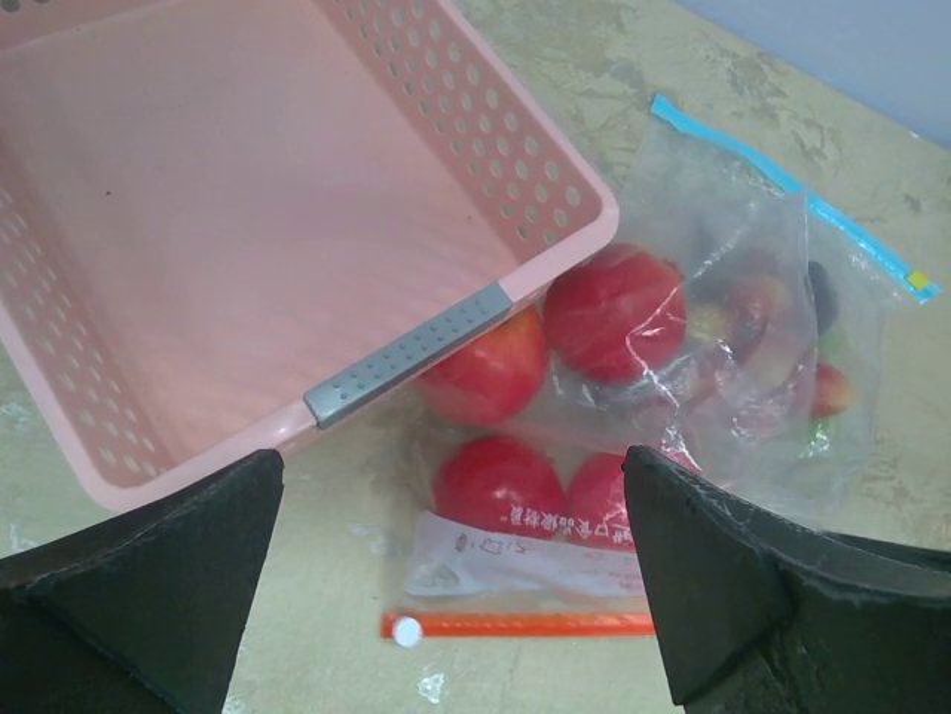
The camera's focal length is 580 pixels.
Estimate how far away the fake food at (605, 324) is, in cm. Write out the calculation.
Actual span ~ 7.6 cm
Endpoints: (556, 355), (680, 279)
Span in the image = sqrt((680 - 556)**2 + (355 - 279)**2) = 145 px
Depth = focal length * actual span / span in the image = 580 * 7.6 / 145 = 30.4 cm
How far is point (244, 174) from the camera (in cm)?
31.6
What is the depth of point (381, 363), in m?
0.186
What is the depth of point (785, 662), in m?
0.073
